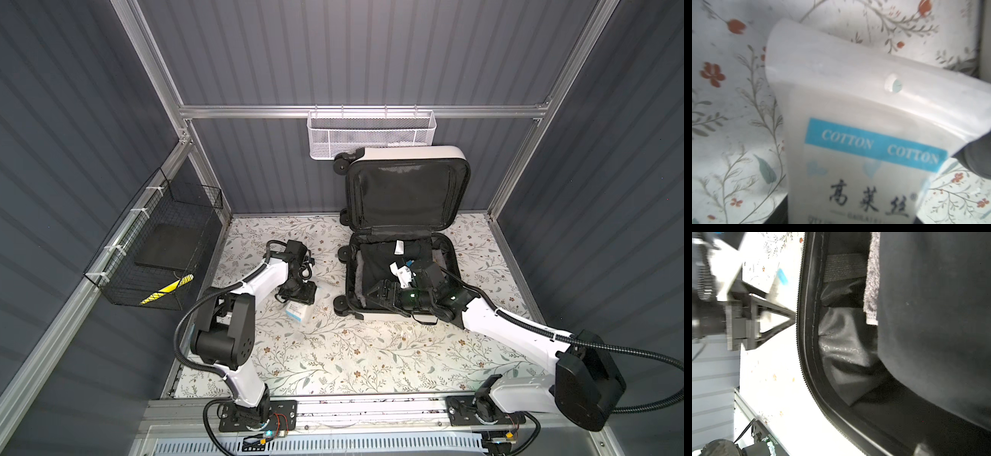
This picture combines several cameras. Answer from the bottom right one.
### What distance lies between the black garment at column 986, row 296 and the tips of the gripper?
0.100 m

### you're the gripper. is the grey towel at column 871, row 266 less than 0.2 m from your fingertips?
yep

